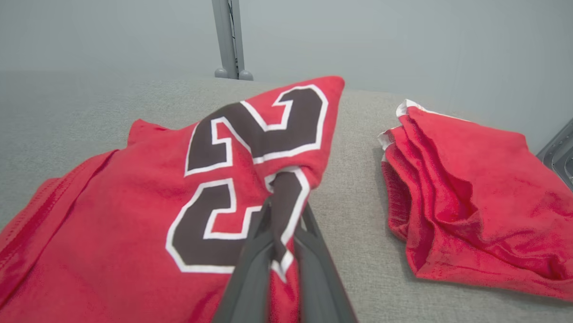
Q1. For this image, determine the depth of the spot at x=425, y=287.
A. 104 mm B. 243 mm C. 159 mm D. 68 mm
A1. C.

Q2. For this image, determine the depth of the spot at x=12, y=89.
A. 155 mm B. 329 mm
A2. B.

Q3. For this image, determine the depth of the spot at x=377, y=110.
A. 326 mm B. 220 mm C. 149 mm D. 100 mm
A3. A.

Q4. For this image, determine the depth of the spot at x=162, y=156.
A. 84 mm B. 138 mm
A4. B.

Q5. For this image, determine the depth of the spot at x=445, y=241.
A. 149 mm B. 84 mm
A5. A.

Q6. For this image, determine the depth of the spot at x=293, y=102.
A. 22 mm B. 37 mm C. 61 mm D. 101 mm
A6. D.

